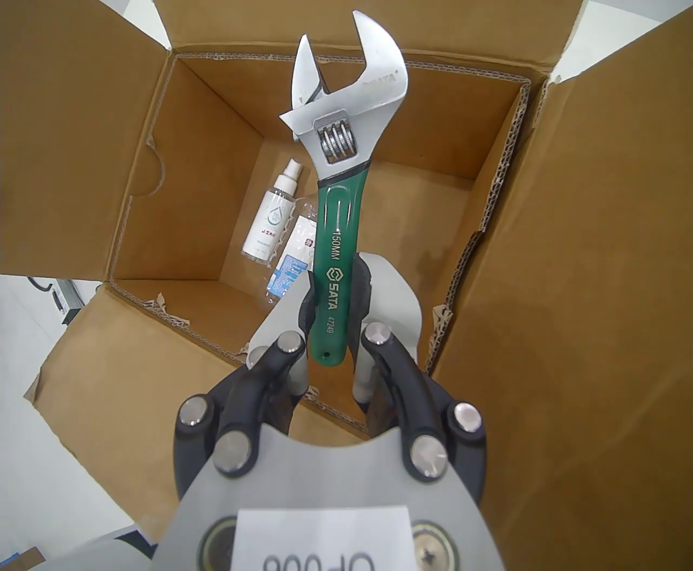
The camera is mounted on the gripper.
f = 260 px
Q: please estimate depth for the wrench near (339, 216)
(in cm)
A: 11.2 cm
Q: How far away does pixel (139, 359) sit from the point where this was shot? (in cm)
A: 20.4 cm
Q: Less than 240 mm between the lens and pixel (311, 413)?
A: yes
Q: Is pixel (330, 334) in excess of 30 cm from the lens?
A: no
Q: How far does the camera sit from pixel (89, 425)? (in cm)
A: 18.7 cm
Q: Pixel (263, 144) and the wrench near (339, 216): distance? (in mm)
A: 319 mm
